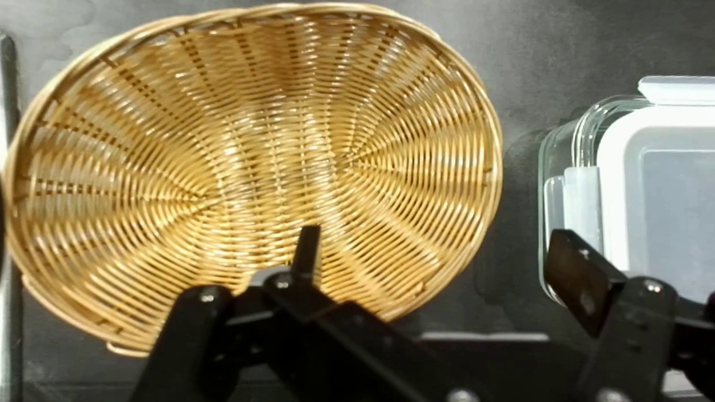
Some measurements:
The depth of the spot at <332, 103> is 25.1 centimeters.
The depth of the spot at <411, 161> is 25.1 centimeters.
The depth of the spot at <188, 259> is 23.7 centimeters.
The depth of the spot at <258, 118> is 24.6 centimeters.
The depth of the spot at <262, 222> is 24.9 centimeters.
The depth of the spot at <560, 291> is 15.1 centimeters.
